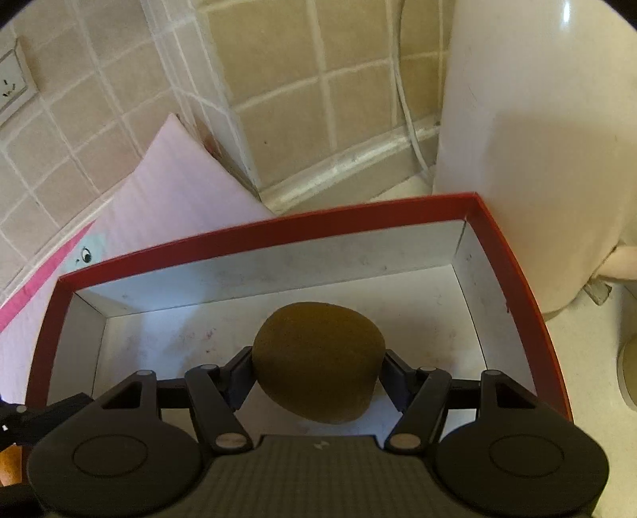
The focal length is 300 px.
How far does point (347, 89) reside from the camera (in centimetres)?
20.7

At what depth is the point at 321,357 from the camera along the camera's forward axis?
0.378 ft

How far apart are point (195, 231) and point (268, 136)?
0.101 metres

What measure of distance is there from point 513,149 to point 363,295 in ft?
0.438

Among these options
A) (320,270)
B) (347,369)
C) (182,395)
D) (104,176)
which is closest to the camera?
(182,395)

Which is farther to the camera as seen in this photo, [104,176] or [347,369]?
[104,176]

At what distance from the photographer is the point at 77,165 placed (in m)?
0.251

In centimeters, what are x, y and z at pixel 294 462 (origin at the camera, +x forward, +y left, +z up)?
(5.0, 0.5, -3.5)

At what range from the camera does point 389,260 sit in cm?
19.2

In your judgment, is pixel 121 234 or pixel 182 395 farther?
pixel 121 234

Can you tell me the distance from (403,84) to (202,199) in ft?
0.702

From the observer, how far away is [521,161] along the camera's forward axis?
12.0cm

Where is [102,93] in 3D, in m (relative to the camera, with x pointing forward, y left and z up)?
(0.218, 0.250, 0.217)

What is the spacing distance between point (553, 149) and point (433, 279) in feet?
0.399

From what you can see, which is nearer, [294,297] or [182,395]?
[182,395]

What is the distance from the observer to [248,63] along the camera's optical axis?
15.2 cm

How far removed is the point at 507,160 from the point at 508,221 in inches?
1.50

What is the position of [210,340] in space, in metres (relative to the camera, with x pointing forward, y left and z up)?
(0.196, 0.078, -0.041)

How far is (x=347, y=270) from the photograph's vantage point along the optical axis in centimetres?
19.6

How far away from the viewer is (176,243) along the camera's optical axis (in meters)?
0.161

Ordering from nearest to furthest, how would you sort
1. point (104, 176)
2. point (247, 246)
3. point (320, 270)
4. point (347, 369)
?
point (347, 369), point (247, 246), point (320, 270), point (104, 176)

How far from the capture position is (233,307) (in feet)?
0.682

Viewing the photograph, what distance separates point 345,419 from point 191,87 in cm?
28.0
